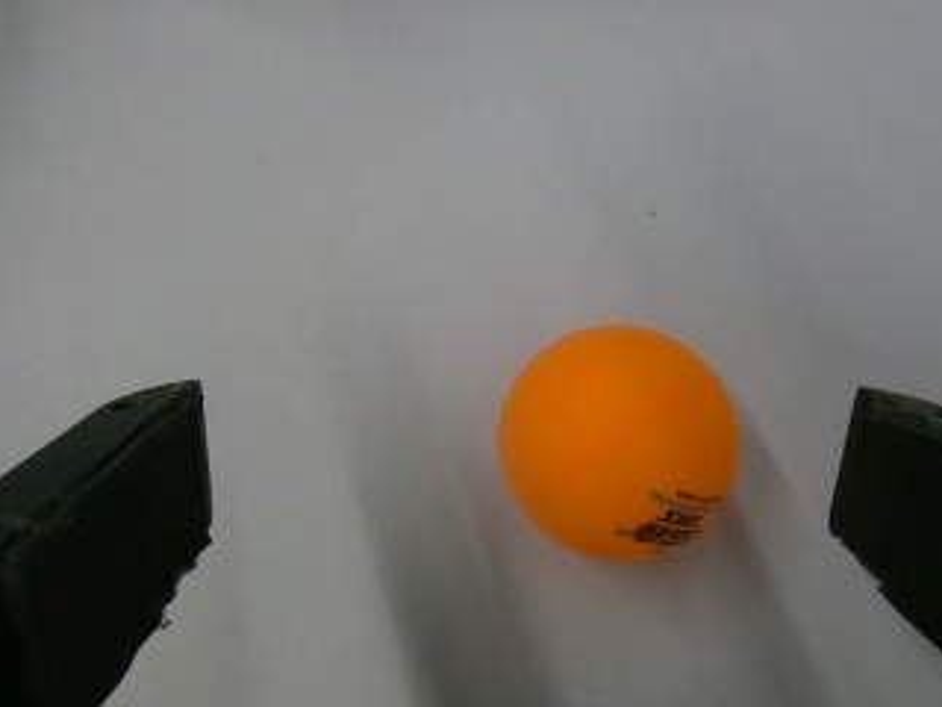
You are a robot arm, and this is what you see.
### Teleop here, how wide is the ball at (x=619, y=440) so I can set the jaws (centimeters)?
3.8 centimetres.

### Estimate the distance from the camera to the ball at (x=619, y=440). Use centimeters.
9.6 centimetres.

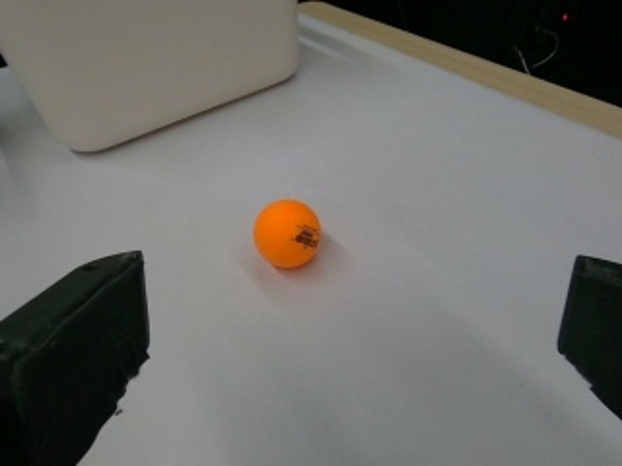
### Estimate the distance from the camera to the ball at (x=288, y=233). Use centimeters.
23.4 centimetres.

